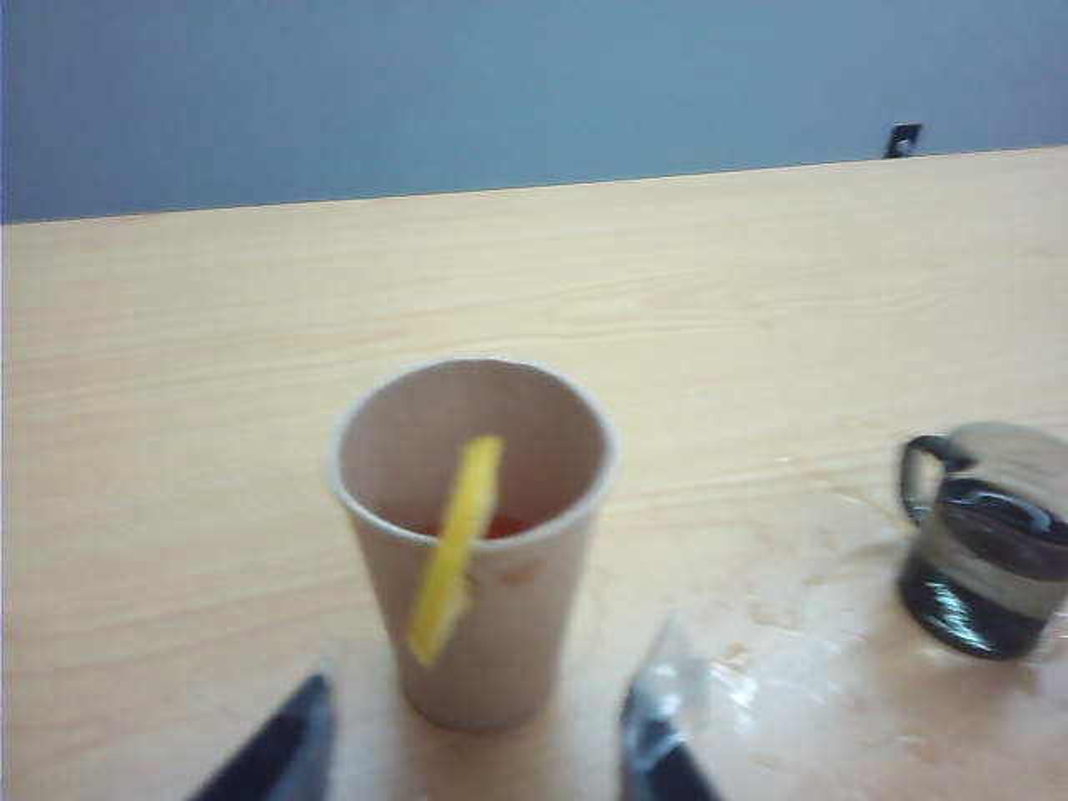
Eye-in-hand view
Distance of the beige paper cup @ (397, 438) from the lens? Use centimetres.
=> Around 22.0 centimetres
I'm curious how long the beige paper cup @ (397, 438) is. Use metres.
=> Around 0.105 metres
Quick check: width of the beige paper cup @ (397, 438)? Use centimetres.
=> Around 6.4 centimetres
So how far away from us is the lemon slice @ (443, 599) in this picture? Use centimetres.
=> Around 14.1 centimetres
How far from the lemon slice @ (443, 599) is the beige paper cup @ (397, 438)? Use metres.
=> Around 0.086 metres
